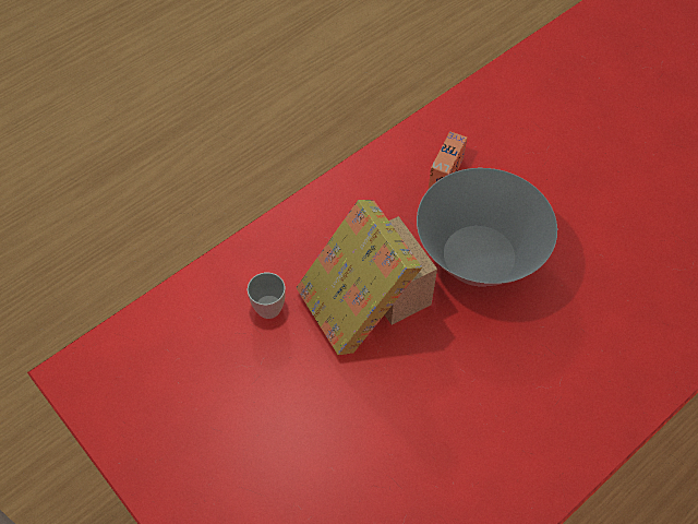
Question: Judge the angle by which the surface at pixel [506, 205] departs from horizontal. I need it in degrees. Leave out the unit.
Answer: 61

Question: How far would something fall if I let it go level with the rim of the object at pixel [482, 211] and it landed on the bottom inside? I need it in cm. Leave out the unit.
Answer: 7.3

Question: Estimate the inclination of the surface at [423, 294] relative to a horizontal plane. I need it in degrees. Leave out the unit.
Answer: 90

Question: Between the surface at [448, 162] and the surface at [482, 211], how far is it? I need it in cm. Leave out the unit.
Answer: 8.0

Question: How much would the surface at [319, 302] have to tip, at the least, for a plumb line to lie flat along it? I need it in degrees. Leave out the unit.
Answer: 35

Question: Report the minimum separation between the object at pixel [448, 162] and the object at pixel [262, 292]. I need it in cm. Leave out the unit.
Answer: 25.9

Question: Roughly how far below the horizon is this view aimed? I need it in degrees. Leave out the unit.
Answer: 58

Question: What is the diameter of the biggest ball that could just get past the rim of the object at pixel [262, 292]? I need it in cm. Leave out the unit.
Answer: 4.4

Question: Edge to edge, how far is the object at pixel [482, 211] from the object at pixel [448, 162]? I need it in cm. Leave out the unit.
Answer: 3.0

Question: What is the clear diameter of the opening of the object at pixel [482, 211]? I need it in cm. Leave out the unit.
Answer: 17.2

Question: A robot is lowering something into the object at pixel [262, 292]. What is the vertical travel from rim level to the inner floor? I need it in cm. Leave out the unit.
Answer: 4.4

